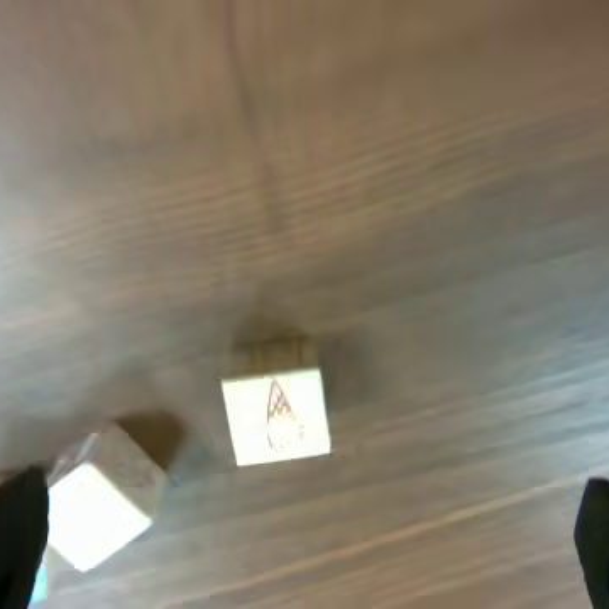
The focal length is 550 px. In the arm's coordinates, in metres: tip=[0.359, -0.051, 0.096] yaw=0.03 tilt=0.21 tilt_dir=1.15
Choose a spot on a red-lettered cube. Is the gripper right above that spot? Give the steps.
Red-lettered cube: pixel (278, 416)
Where the gripper would land: (289, 348)
Offset right in the image ≈ -0.005 m
Offset up in the image ≈ -0.018 m
Image right, in the arm's axes = (cos(yaw), sin(yaw)) = (cos(0.03), sin(0.03)) = (1.000, 0.030)
Image up, in the arm's axes = (-sin(yaw), cos(yaw)) = (-0.030, 1.000)
Move = offset right · image right + offset up · image up = -0.005 · (1.000, 0.030) + (-0.018) · (-0.030, 1.000) = (-0.004, -0.018) m
Goal = tip + move = (0.359, -0.051) + (-0.004, -0.018) = (0.355, -0.069) m
Length of the move = √((-0.004)² + (-0.018)²) = 0.018 m
Lined up (within 0.02 m)? 0.018 < 0.02, so yes
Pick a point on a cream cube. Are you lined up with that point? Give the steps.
Cream cube: pixel (104, 491)
Where the gripper would land: (289, 348)
Offset right in the image ≈ -0.059 m
Offset up in the image ≈ -0.042 m
Image right, in the arm's axes = (cos(yaw), sin(yaw)) = (cos(0.03), sin(0.03)) = (1.000, 0.030)
Image up, in the arm's axes = (-sin(yaw), cos(yaw)) = (-0.030, 1.000)
Move = offset right · image right + offset up · image up = -0.059 · (1.000, 0.030) + (-0.042) · (-0.030, 1.000) = (-0.058, -0.044) m
Goal = tip + move = (0.359, -0.051) + (-0.058, -0.044) = (0.301, -0.095) m
Length of the move = √((-0.058)² + (-0.044)²) = 0.073 m
Lined up (within 0.02 m)? 0.073 ≥ 0.02, so no
